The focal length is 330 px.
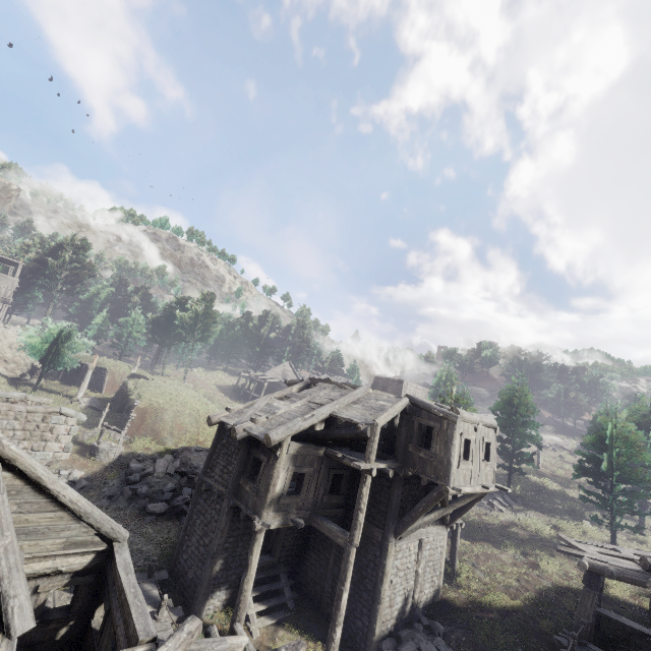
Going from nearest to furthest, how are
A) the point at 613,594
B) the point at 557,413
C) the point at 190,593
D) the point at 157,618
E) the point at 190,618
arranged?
the point at 190,618 → the point at 157,618 → the point at 190,593 → the point at 613,594 → the point at 557,413

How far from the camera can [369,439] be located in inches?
518

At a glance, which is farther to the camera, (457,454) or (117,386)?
(117,386)

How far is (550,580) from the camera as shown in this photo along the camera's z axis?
1816 cm

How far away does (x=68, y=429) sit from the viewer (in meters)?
16.3

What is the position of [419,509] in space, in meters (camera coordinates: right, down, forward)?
(3.80, 7.42, 13.16)

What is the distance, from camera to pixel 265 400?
1723 centimetres

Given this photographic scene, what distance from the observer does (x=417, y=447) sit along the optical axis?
14.0 metres

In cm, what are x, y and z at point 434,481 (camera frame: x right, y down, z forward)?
(439, 626, 1305)

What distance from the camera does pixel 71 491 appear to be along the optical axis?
9.38 m

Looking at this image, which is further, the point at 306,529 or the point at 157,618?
the point at 306,529

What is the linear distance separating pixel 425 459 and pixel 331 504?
15.9 feet

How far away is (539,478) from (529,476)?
2156 millimetres

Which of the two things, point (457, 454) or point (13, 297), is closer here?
point (457, 454)

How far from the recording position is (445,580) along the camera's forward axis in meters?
17.4

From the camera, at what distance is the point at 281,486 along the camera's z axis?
1306 centimetres

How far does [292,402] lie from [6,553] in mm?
11175

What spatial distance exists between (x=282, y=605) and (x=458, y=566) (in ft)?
32.9

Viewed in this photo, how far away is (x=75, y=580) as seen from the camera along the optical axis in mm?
9609

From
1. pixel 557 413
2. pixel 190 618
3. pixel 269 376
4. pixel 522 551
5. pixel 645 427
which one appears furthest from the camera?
pixel 557 413

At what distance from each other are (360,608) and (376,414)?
26.1 feet

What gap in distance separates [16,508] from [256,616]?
10.2 m

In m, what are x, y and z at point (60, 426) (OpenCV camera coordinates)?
(-13.08, 4.99, 16.06)
